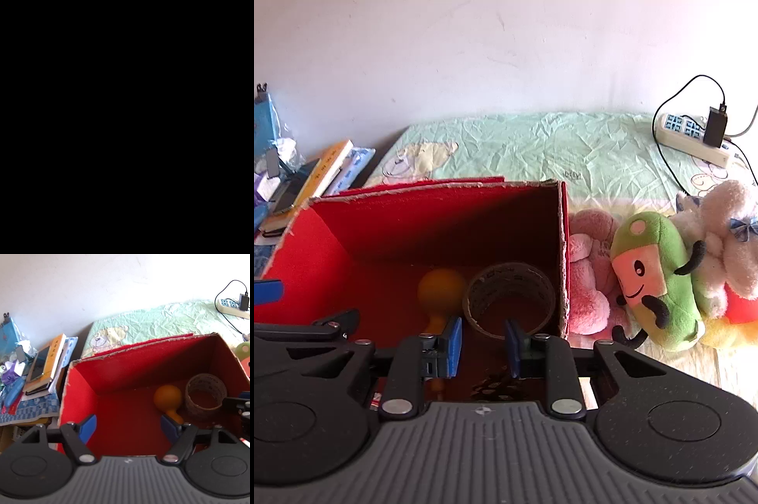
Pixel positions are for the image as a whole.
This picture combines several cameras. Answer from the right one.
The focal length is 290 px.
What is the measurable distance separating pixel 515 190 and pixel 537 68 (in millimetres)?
433

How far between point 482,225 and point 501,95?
0.436 m

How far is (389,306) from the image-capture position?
0.336 m

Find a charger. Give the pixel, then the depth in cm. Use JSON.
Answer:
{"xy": [715, 127], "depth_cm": 37.9}

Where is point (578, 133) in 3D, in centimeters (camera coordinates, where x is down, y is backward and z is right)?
(-23.3, -52.8, 14.6)

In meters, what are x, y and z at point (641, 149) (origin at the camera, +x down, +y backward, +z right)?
(-0.190, -0.475, 0.256)

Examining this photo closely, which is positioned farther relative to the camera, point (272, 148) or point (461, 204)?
point (272, 148)

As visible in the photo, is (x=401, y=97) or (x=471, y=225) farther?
(x=401, y=97)

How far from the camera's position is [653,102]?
20.89 inches

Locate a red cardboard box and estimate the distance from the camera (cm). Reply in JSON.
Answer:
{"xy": [300, 248], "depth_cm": 27.7}

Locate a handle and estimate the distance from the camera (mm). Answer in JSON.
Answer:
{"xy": [440, 291], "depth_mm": 283}

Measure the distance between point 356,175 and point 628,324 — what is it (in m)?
0.636

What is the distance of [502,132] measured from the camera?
1.846 ft

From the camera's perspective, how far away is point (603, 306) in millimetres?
236

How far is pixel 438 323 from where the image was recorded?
277 mm

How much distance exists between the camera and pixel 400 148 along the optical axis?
58.4 centimetres

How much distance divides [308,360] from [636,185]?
1.506 ft

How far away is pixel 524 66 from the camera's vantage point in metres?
0.522

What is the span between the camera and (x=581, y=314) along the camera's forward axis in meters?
0.234

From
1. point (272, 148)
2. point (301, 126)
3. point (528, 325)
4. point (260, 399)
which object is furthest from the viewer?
point (301, 126)
